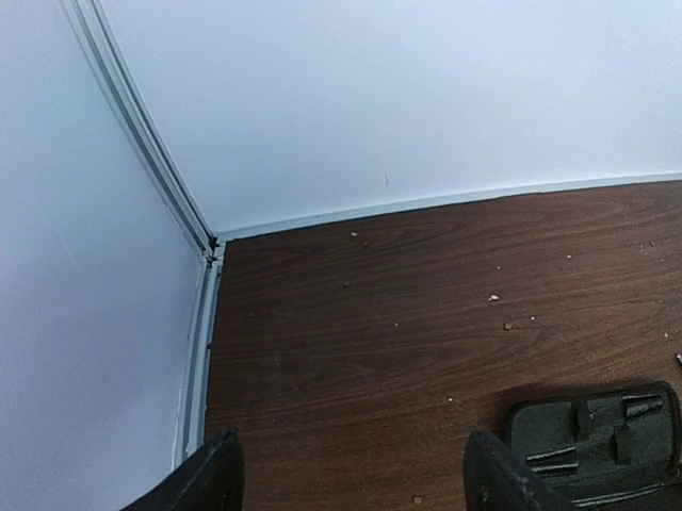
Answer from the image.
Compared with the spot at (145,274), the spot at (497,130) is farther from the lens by 6.3cm.
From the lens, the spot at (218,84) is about 38.6cm away.
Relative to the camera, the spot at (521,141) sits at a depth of 48.2cm.
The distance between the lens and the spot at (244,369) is 40.1cm.
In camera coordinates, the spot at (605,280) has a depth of 40.4cm.
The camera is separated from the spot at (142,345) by 37.0cm.
